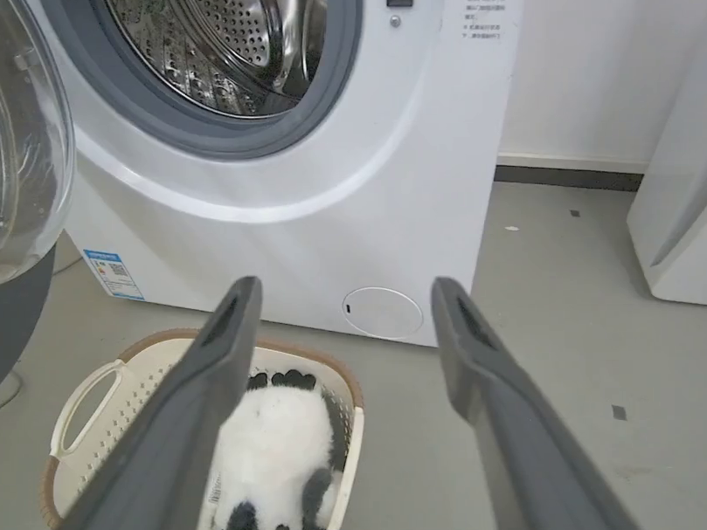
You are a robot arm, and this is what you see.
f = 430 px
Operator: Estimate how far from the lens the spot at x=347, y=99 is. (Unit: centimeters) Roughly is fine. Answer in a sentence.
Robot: The spot at x=347, y=99 lies at roughly 42 cm from the camera.
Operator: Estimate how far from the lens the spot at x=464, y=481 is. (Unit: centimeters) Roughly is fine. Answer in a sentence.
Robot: The spot at x=464, y=481 lies at roughly 52 cm from the camera.
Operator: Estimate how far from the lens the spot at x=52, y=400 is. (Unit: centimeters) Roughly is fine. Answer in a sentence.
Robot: The spot at x=52, y=400 lies at roughly 63 cm from the camera.
